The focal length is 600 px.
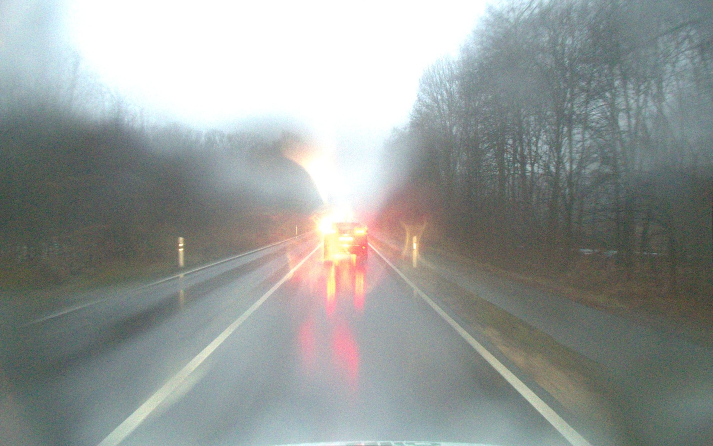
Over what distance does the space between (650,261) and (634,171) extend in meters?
4.60

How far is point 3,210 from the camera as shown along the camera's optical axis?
77.7 ft

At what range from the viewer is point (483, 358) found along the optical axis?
7064mm

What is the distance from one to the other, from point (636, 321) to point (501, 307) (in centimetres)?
240

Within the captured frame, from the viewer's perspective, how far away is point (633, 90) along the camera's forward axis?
2192cm

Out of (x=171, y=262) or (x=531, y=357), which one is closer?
(x=531, y=357)

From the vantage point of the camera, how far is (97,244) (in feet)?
104

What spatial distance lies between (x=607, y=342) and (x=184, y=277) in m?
15.7

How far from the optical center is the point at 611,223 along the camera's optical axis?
21547 mm

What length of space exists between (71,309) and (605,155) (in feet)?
62.0

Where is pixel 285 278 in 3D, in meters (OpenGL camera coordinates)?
(-2.01, -1.48, -15.70)

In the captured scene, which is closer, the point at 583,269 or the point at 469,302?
the point at 469,302

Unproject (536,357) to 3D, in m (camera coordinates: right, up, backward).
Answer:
(2.08, -1.56, -7.14)

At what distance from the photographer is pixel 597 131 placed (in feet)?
70.9

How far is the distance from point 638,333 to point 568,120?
15.9 metres

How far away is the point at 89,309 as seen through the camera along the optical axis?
1139 centimetres

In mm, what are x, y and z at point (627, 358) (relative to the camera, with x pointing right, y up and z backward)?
(3336, -1661, -7536)

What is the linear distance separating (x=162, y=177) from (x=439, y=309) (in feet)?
99.0

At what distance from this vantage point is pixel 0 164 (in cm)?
2951

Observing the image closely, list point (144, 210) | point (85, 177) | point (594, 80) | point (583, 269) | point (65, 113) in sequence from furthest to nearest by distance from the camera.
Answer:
point (144, 210), point (85, 177), point (65, 113), point (583, 269), point (594, 80)

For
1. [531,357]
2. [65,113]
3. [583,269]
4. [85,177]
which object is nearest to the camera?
[531,357]

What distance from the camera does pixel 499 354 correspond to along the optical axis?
23.1 ft

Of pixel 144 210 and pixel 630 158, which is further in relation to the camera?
pixel 144 210
